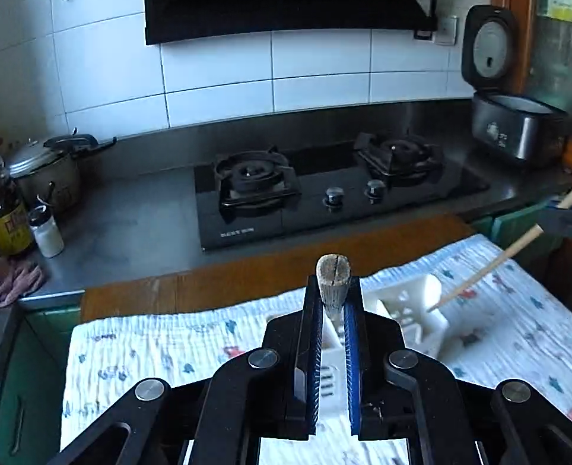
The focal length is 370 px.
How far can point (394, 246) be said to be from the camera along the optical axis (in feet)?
2.250

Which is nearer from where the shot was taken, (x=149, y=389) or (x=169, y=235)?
(x=149, y=389)

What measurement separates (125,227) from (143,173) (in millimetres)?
301

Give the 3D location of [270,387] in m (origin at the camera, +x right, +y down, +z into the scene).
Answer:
(-0.004, 0.035, 0.078)

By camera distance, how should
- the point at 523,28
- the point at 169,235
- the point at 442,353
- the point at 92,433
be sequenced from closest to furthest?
the point at 92,433 < the point at 442,353 < the point at 169,235 < the point at 523,28

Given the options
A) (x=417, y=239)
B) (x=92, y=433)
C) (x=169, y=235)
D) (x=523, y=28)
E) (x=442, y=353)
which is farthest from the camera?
(x=523, y=28)

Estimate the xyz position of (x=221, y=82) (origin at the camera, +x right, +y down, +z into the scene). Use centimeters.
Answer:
(-20.2, -43.4, 100.9)

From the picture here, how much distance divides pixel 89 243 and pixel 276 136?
64.2 cm

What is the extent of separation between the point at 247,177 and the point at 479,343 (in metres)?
0.639

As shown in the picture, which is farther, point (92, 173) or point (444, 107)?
point (444, 107)

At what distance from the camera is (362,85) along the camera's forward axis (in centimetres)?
111.8

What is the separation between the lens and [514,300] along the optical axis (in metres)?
0.516

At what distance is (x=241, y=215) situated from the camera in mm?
834

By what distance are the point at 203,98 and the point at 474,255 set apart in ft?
2.773

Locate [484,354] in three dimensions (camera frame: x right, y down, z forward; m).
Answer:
(0.272, 0.181, 0.443)

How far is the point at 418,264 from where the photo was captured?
24.47 inches

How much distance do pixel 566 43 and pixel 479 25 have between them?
1.115 ft

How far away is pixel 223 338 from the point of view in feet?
1.717

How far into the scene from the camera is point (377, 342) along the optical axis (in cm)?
8.9

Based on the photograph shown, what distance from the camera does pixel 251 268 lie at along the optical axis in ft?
2.178

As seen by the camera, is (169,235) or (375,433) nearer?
(375,433)

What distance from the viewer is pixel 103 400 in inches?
16.93

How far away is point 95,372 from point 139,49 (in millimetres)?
841
